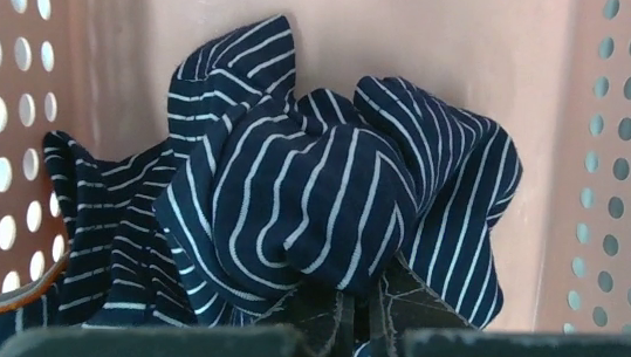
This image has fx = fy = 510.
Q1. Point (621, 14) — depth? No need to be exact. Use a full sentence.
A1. From the viewpoint of this photo, point (621, 14) is 178 mm away.

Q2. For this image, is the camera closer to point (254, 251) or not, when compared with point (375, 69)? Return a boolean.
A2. True

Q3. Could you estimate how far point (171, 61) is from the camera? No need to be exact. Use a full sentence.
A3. From the viewpoint of this photo, point (171, 61) is 182 mm away.

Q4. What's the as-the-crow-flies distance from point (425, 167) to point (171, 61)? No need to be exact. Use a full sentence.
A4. distance from point (425, 167) to point (171, 61) is roughly 98 mm

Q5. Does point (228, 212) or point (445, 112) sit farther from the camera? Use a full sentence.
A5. Given point (228, 212) and point (445, 112), the farther one from the lens is point (445, 112).

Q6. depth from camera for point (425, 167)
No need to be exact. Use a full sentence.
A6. The camera is separated from point (425, 167) by 140 mm.

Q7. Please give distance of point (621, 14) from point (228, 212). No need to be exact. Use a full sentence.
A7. Point (621, 14) and point (228, 212) are 161 mm apart.

